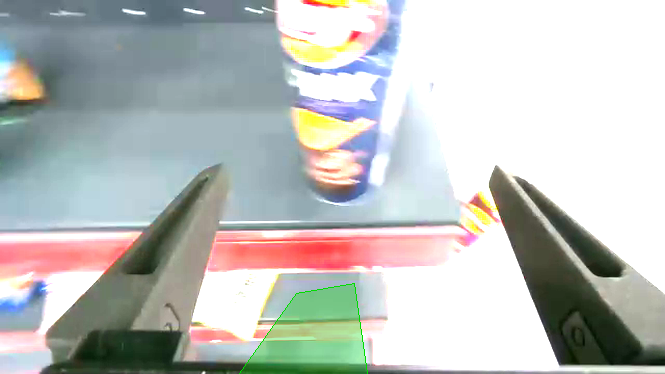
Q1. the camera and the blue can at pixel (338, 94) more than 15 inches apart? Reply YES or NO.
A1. NO

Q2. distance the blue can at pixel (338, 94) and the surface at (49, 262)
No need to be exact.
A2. Approximately 10 inches

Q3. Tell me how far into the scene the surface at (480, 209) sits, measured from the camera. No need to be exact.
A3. Approximately 17 inches

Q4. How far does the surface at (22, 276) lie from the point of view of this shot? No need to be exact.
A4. Approximately 11 inches

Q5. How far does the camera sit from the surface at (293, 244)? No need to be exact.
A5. Approximately 10 inches

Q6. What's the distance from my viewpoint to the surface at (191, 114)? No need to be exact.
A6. Approximately 13 inches

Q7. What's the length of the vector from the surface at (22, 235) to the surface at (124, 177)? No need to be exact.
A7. Approximately 3 inches

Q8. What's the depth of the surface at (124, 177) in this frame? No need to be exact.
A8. Approximately 12 inches

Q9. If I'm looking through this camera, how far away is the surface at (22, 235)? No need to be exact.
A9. Approximately 10 inches

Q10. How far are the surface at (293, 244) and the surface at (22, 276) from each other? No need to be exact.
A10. Approximately 9 inches

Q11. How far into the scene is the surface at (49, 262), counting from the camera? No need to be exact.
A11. Approximately 10 inches

